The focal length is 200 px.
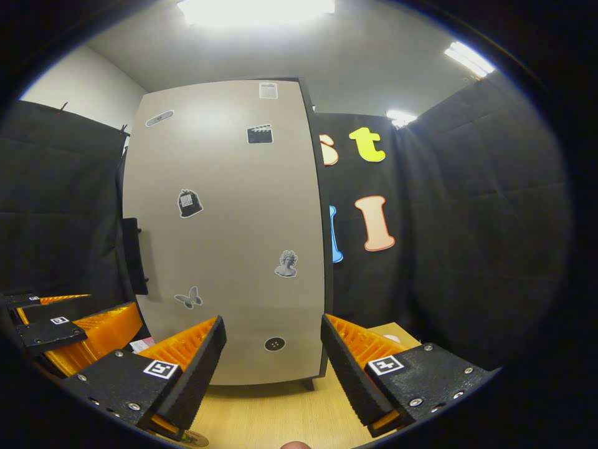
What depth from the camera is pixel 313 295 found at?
0.339m

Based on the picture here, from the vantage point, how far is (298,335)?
0.331m

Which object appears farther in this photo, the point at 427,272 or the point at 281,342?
the point at 427,272

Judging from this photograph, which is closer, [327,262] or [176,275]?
[176,275]

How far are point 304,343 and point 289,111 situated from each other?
52.6 centimetres

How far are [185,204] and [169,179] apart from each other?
0.196 ft

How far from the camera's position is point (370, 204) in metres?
0.927

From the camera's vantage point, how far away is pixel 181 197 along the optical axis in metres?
0.279

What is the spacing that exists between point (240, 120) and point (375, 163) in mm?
876

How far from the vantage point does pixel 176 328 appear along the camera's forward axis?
0.851 ft

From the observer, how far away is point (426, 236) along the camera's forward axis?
32.36 inches

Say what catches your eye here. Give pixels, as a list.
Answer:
- light wooden tabletop (269, 418)
- handle (134, 256)

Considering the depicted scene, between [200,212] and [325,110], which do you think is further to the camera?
[325,110]

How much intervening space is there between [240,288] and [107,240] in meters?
0.798

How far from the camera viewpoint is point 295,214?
1.093ft

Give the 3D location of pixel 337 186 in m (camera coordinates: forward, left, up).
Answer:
(0.946, -0.191, 0.211)

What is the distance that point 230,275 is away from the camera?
0.301m

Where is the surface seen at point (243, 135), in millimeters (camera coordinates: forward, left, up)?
(312, 92, 181)
